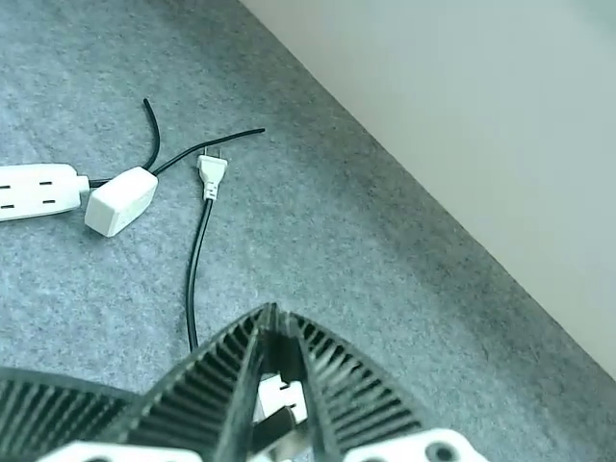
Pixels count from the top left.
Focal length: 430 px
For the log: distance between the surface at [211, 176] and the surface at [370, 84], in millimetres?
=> 223 mm.
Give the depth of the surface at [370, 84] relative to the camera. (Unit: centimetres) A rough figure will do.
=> 45 cm.
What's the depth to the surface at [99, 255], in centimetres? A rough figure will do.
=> 26 cm.
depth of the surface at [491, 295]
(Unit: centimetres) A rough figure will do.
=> 37 cm.
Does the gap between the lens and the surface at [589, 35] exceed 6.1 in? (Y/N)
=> Y.
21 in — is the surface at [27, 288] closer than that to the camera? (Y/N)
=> Y.
